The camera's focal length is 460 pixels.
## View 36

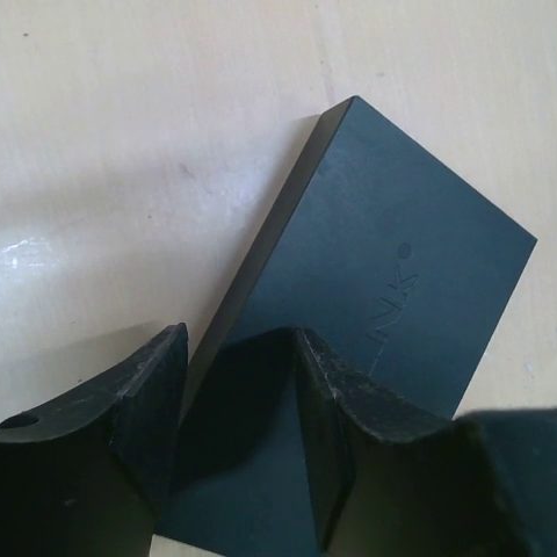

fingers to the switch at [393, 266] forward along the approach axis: 0.9 in
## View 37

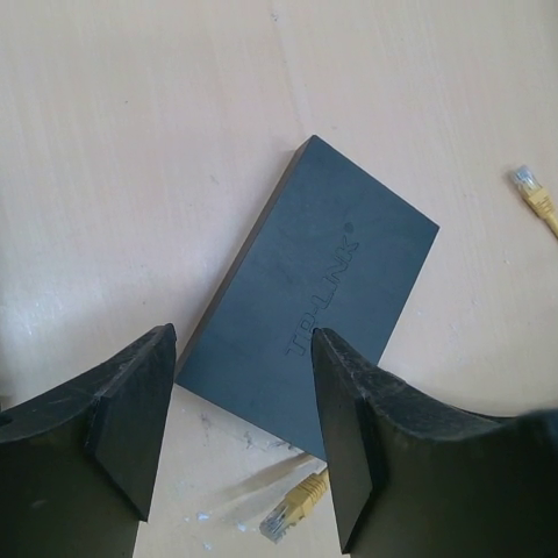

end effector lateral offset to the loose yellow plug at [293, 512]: Right: 0.9 in
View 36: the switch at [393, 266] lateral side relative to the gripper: Right
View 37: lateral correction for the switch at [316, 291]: Right
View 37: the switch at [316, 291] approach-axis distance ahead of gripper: 2.9 in
